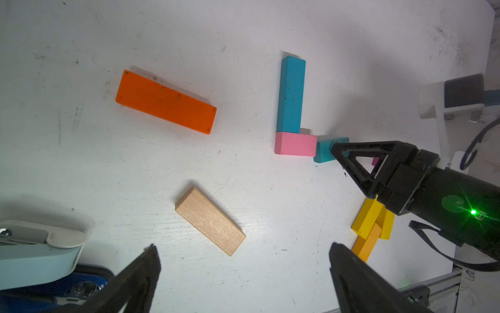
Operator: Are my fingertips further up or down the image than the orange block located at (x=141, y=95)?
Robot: In the image, the fingertips appear further down.
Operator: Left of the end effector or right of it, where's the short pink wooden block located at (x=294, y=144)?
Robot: Right.
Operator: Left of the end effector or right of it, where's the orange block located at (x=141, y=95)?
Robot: Left.
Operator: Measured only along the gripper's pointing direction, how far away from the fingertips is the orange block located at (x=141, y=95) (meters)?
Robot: About 0.108 m, forward only.
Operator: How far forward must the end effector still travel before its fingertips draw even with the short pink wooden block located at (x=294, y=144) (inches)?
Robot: 6.0 in.
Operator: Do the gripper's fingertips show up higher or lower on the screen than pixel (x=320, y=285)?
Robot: In the shot, the gripper's fingertips appear higher than pixel (x=320, y=285).
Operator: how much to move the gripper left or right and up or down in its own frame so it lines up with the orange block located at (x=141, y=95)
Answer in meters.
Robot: Shift 0.100 m left and 0.060 m up.
